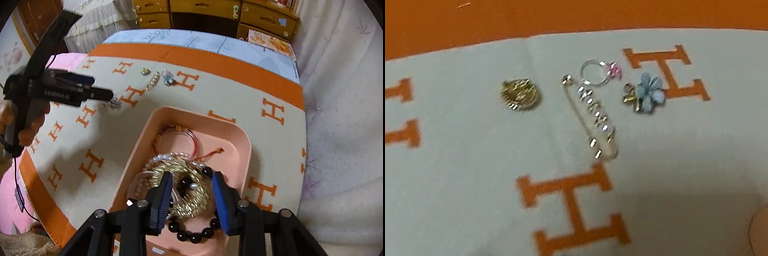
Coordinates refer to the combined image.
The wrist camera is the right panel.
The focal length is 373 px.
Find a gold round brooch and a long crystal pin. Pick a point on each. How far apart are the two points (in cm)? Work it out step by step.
Gold round brooch: at (521, 94), depth ≈ 19.5 cm
Long crystal pin: at (598, 120), depth ≈ 19.7 cm
Offset in the image plane ≈ 4.3 cm
Depth offset = 19.7 − 19.5 = 0.2 cm
Distance = √(offset in the image plane² + depth offset²) = √(4.3² + 0.2²) = 4.3 cm
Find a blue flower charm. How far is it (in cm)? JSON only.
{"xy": [645, 92], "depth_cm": 19.9}
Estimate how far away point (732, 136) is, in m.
0.205
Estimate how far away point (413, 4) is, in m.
0.217
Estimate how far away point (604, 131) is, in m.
0.195
